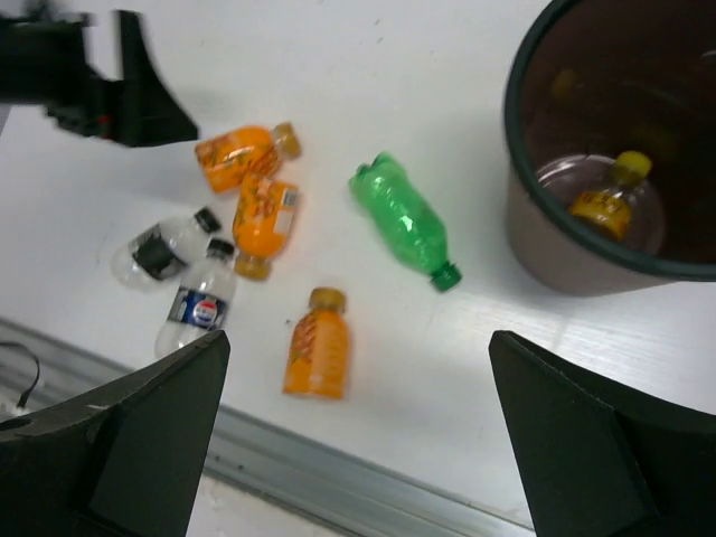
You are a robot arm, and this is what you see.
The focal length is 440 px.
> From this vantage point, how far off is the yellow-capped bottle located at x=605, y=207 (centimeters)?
Around 38.9 centimeters.
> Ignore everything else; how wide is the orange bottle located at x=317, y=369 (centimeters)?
Looks like 5.8 centimeters.
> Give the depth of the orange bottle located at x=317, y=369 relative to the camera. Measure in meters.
Maybe 0.427 meters.
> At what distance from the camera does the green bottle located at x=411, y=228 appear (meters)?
It's 0.454 meters away.
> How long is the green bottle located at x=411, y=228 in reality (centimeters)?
It's 15.7 centimeters long.
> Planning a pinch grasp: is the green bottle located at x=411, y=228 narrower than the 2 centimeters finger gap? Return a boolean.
False
